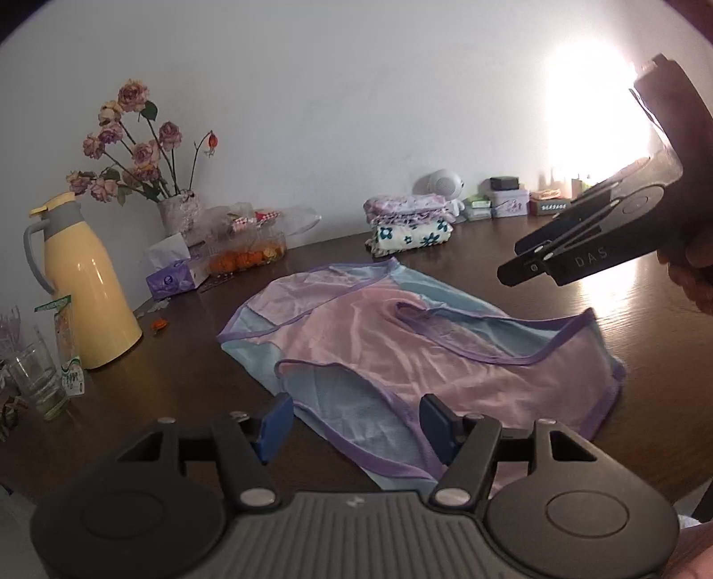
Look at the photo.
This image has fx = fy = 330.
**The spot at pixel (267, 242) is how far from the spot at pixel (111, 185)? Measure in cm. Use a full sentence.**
The vector from the spot at pixel (111, 185) to the spot at pixel (267, 242) has a length of 45.4 centimeters.

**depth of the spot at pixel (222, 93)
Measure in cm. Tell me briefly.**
The depth of the spot at pixel (222, 93) is 68.5 centimeters.

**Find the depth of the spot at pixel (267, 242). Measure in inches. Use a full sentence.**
Looking through the camera, the spot at pixel (267, 242) is about 28.8 inches away.

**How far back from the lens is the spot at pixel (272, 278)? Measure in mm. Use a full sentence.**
Seen from the camera, the spot at pixel (272, 278) lies at a depth of 647 millimeters.

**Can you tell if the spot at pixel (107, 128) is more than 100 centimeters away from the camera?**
No

